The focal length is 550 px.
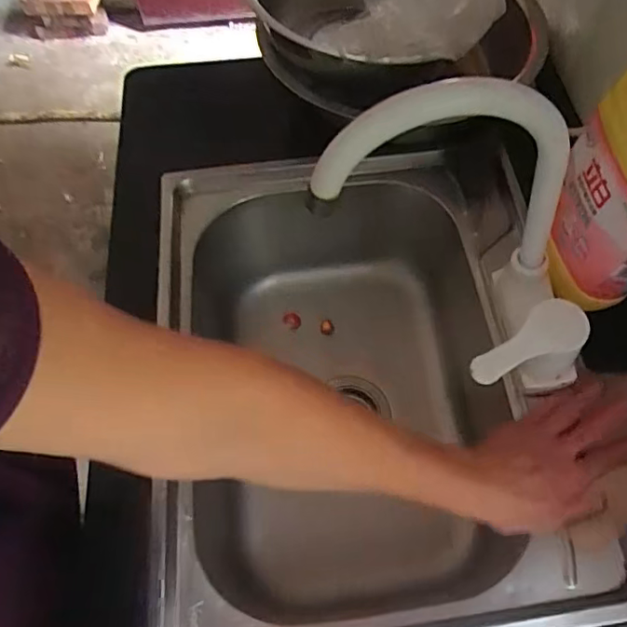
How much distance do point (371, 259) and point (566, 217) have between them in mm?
295

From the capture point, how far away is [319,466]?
0.36 m

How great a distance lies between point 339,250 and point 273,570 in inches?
15.87

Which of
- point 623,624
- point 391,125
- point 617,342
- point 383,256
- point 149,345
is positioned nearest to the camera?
point 149,345

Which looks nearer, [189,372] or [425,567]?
[189,372]

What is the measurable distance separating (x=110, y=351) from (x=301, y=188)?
0.43 m

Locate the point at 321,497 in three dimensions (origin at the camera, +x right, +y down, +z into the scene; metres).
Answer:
(0.011, 0.213, 0.639)

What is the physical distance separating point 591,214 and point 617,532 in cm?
27.5

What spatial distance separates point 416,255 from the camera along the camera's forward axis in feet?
2.44

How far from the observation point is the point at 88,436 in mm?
268

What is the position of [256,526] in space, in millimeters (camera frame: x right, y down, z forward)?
(-63, 243, 633)

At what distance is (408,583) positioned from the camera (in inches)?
23.33

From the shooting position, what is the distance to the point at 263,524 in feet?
2.08

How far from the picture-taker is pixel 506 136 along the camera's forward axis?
24.64 inches

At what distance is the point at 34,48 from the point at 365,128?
1.79 meters

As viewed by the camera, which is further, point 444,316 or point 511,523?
point 444,316

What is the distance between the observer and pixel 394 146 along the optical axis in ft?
2.11

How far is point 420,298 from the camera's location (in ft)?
2.55

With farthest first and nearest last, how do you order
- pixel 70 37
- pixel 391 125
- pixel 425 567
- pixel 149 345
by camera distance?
pixel 70 37
pixel 425 567
pixel 391 125
pixel 149 345

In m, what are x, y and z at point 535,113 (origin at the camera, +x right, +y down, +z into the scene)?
(0.137, -0.123, 0.331)

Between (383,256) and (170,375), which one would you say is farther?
(383,256)

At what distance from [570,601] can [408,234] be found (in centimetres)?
45.4

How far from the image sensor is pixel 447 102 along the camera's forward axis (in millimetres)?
313
